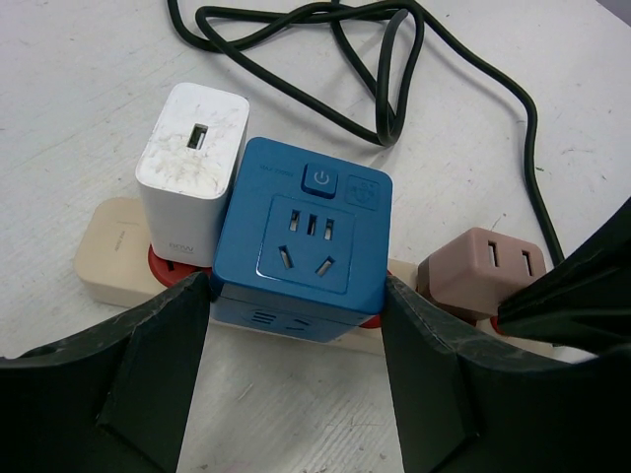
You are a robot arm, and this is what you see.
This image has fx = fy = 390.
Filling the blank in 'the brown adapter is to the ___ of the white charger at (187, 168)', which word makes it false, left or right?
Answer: Left.
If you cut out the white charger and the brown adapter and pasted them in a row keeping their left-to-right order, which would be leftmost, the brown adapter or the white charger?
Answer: The white charger.
